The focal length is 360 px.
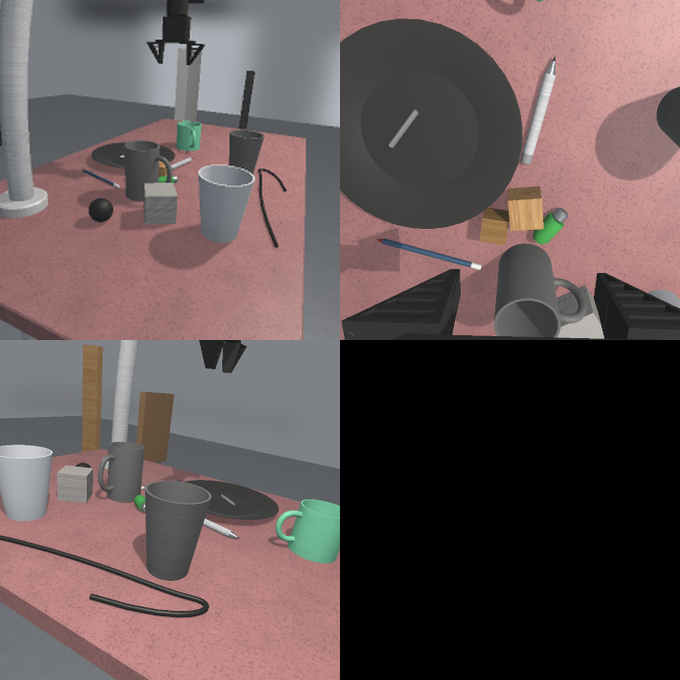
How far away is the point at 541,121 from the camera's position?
0.402 meters

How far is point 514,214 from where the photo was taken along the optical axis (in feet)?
1.339

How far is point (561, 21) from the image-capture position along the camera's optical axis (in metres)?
0.380

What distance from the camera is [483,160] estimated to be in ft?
1.381

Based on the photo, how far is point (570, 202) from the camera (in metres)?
0.444

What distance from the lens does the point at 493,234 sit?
0.425m

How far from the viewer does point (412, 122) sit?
1.352 ft

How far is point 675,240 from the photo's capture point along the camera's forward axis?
0.459 meters

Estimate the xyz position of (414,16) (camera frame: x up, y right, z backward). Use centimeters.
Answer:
(16.0, -10.0, -38.1)

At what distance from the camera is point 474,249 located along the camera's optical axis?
1.535 ft
